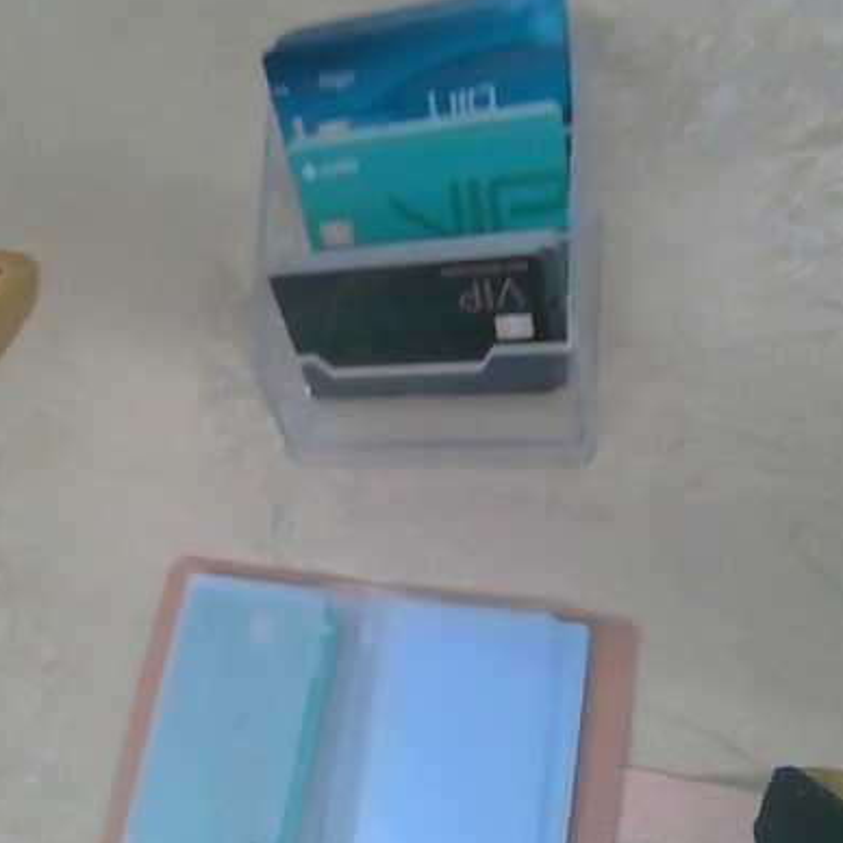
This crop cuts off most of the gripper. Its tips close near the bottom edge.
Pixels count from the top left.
How far past the fingertips, in the pointing direction, is the card holder at (370,787)?

0.122 m in the pointing direction.

Give me the side offset to the card holder at (370,787), measured from the fingertips.

I'd say 0.009 m right.

